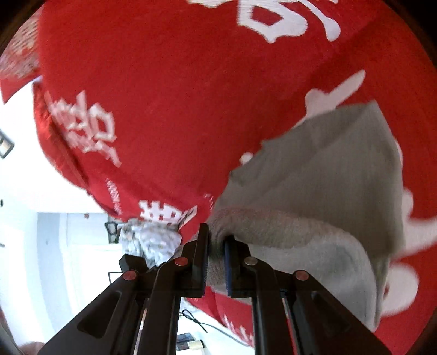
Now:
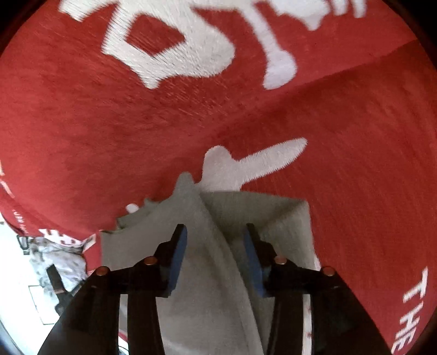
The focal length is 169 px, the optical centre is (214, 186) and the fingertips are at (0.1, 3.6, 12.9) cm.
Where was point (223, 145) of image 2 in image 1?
[316, 87]
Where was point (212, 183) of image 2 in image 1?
[315, 113]
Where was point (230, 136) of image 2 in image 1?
[318, 79]
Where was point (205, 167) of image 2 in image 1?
[308, 104]
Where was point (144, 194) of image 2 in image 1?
[260, 139]
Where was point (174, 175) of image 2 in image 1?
[285, 118]
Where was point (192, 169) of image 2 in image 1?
[298, 110]
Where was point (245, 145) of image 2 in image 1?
[330, 83]
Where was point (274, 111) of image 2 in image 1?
[339, 56]
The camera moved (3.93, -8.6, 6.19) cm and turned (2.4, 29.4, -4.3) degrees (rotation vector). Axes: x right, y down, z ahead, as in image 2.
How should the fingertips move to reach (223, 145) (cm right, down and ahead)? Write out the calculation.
Same point in image 1: (316, 87)
Lens distortion: too large to triangulate
Depth ≈ 18.3 cm
Right of the camera = (x - centre x) · depth / focal length = (223 - 214) · 18.3 / 169 = 1.0 cm
Down from the camera = (y - centre y) · depth / focal length = (145 - 186) · 18.3 / 169 = -4.4 cm
Offset = (right, down, depth) - fingertips = (1.0, -4.4, 18.3) - (0.1, 3.6, 12.9) = (0.9, -8.0, 5.4) cm
Between the fingers? no
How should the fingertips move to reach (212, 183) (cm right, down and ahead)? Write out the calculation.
Same point in image 1: (315, 113)
Lens distortion: too large to triangulate
Depth ≈ 18.6 cm
Right of the camera = (x - centre x) · depth / focal length = (212 - 214) · 18.6 / 169 = -0.2 cm
Down from the camera = (y - centre y) · depth / focal length = (183 - 186) · 18.6 / 169 = -0.3 cm
Offset = (right, down, depth) - fingertips = (-0.2, -0.3, 18.6) - (0.1, 3.6, 12.9) = (-0.3, -3.9, 5.7) cm
Between the fingers? no
